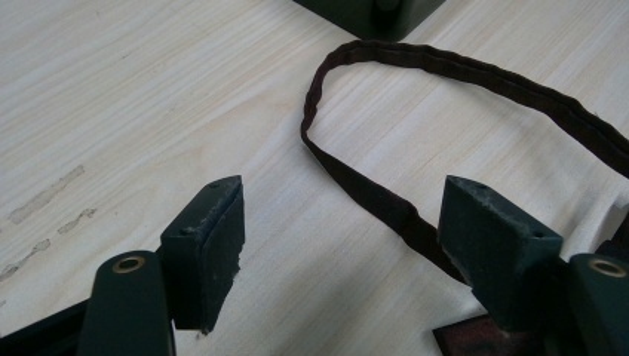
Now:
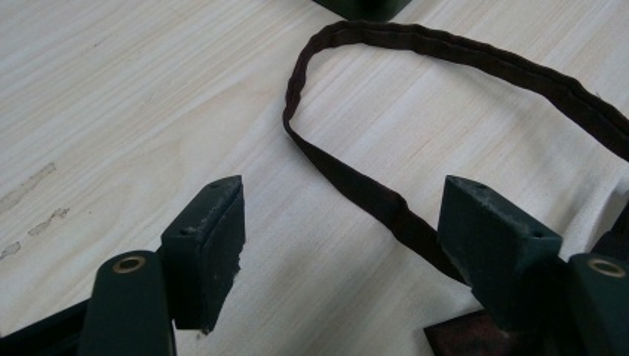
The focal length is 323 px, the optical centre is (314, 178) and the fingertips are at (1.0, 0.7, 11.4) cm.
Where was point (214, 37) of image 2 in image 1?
[235, 52]
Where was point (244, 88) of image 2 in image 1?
[263, 100]
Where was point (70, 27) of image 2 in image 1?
[100, 40]
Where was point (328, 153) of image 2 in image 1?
[343, 162]
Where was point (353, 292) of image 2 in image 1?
[366, 295]
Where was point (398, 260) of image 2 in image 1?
[408, 265]
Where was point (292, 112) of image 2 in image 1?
[309, 123]
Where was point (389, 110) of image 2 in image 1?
[400, 124]
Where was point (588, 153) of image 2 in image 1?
[588, 169]
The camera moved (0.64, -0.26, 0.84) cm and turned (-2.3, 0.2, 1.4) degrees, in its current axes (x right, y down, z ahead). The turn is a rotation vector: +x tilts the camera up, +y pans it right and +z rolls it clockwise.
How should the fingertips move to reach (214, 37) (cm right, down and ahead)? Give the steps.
Same point in image 1: (235, 52)
Lens distortion: small
Corrected for the turn = (235, 52) rotated by (2.3, -0.2, -1.4) degrees = (229, 39)
Parallax in x = 229 - 214 = 15 px
Pixels from centre = 229 - 314 = -85 px
Depth = (focal length * move right - pixels from centre * move ahead) / parallax = (323 * 0.64 - (-85) * 0.84) / 15 = (206.72 - (-71.4)) / 15 = 278.12 / 15 = 18.5 cm
Right of the camera = (x - centre x) * depth / focal length = (214 - 314) * 18.5 / 323 = -5.7 cm
Down from the camera = (y - centre y) * depth / focal length = (37 - 178) * 18.5 / 323 = -8.1 cm
Offset = (right, down, depth) - fingertips = (-5.7, -8.1, 18.5) - (1.0, 0.7, 11.4) = (-6.7, -8.8, 7.1) cm
Is that point where the fingertips would close? no
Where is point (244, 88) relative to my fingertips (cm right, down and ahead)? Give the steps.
Same point in image 1: (263, 100)
Lens distortion: small
Corrected for the turn = (263, 100) rotated by (2.3, -0.2, -1.4) degrees = (259, 87)
Parallax in x = 259 - 244 = 15 px
Pixels from centre = 259 - 314 = -55 px
Depth = (focal length * move right - pixels from centre * move ahead) / parallax = (323 * 0.64 - (-55) * 0.84) / 15 = (206.72 - (-46.2)) / 15 = 252.92 / 15 = 16.9 cm
Right of the camera = (x - centre x) * depth / focal length = (244 - 314) * 16.9 / 323 = -3.7 cm
Down from the camera = (y - centre y) * depth / focal length = (88 - 178) * 16.9 / 323 = -4.7 cm
Offset = (right, down, depth) - fingertips = (-3.7, -4.7, 16.9) - (1.0, 0.7, 11.4) = (-4.7, -5.4, 5.5) cm
Is that point where the fingertips would close? no
